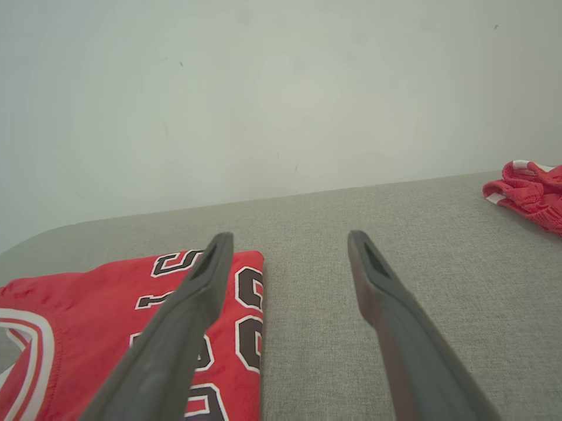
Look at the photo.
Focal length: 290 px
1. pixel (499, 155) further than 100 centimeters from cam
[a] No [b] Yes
a
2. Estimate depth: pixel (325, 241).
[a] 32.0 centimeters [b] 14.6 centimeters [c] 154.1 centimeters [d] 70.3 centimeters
a
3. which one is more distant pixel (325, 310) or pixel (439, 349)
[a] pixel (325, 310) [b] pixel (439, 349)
a
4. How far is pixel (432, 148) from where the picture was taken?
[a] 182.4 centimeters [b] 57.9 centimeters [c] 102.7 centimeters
b
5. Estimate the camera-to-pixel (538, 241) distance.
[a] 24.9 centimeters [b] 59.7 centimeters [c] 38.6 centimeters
a
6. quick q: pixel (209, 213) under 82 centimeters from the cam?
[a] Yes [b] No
a
